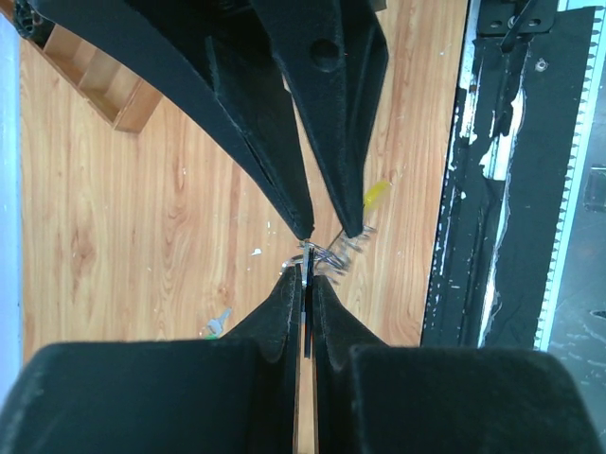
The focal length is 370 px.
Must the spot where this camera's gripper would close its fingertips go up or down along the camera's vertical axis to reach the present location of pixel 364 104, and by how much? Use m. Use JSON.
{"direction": "up", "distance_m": 0.062}

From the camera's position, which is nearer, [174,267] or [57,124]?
[174,267]

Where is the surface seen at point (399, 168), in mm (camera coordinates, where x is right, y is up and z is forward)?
(106, 72, 433)

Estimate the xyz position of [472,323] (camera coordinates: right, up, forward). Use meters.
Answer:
(0.188, -0.106, 0.421)

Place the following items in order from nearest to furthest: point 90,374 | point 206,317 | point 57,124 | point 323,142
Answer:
point 90,374, point 323,142, point 206,317, point 57,124

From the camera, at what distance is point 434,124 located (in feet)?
1.364

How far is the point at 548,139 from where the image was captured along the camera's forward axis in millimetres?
379

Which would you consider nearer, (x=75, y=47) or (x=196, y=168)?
(x=196, y=168)

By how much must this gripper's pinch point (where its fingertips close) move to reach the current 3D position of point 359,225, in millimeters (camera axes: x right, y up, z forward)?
(21, 20, 0)

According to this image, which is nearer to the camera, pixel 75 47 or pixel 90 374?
pixel 90 374

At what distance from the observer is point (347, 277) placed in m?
0.468

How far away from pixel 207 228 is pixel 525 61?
43.5cm

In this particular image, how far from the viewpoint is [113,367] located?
1.28 inches

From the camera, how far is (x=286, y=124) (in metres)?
0.149

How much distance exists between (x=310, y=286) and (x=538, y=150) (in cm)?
36.8

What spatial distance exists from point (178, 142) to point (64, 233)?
282 mm

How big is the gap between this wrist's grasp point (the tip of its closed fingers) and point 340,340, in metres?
0.072

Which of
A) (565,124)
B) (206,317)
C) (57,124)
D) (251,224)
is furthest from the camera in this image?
(57,124)

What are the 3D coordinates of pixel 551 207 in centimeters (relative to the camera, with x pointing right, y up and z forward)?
(25.4, 2.4, 38.3)

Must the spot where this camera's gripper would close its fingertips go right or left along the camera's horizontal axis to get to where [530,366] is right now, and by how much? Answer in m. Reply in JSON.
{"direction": "right", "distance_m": 0.021}

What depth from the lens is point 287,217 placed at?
14.9 cm

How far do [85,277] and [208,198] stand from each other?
0.937 feet

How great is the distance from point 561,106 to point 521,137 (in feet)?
0.151

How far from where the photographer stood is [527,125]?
15.11 inches

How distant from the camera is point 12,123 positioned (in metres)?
0.643

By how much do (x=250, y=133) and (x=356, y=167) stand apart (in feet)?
0.124

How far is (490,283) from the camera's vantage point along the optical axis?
0.410 metres
